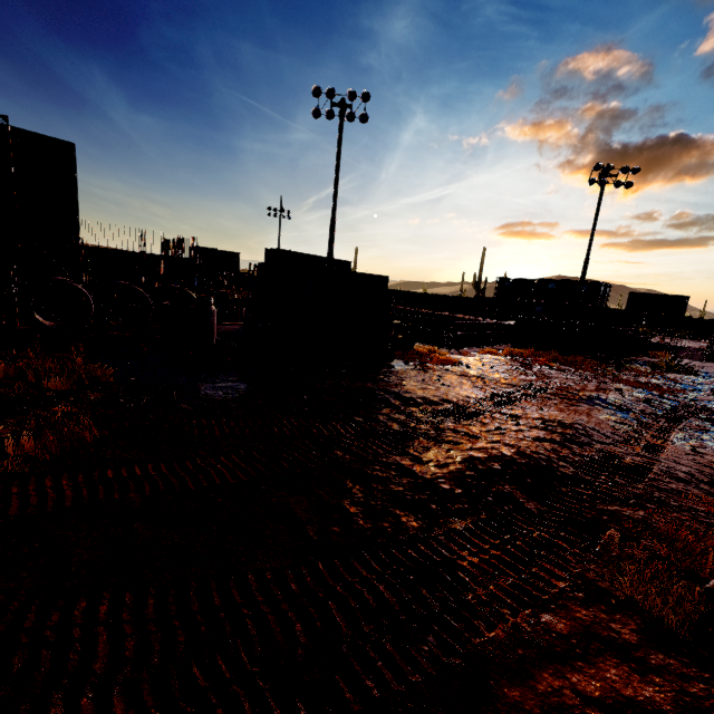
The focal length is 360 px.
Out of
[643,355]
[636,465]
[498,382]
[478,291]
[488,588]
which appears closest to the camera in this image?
[488,588]

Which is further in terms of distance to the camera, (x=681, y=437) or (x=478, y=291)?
(x=478, y=291)

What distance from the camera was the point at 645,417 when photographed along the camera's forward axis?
29.6 ft

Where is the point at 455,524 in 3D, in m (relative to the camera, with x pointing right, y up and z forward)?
(1.06, -1.81, 3.85)

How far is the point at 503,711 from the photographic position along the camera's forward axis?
2.27m

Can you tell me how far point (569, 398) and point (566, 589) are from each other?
24.1 ft

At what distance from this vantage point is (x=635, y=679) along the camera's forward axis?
2518 mm

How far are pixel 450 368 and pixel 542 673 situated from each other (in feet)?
32.2

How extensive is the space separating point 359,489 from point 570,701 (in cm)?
256

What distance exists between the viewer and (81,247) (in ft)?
101

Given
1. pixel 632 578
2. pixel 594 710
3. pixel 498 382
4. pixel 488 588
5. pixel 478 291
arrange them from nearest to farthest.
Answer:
pixel 594 710
pixel 488 588
pixel 632 578
pixel 498 382
pixel 478 291

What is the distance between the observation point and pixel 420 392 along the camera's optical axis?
8320 millimetres

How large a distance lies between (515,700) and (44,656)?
298 centimetres

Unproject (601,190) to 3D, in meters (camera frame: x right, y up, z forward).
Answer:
(16.19, 11.03, 23.61)

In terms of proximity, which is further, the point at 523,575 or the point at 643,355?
the point at 643,355

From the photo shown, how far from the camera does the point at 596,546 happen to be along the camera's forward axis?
3.82m

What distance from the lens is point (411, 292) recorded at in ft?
162

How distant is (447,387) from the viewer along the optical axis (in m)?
9.34

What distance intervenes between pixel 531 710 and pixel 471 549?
4.24 ft

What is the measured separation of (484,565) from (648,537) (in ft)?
6.94

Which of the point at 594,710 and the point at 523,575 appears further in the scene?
the point at 523,575

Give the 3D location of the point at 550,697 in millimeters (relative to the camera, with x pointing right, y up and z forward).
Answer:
(1282, -2258, 2365)

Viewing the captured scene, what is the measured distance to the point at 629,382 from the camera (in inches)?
493
